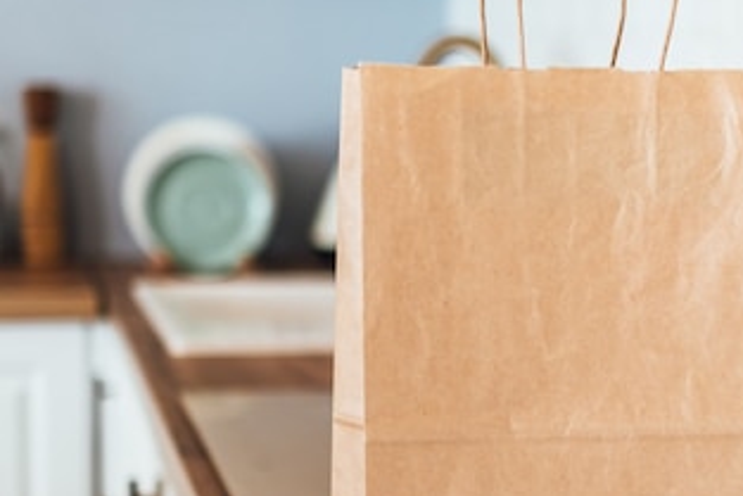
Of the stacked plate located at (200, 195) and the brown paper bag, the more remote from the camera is the stacked plate.
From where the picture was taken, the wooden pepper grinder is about 3.97 m away.
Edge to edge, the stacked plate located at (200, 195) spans 0.19 m.
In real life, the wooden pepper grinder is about 0.21 m long.
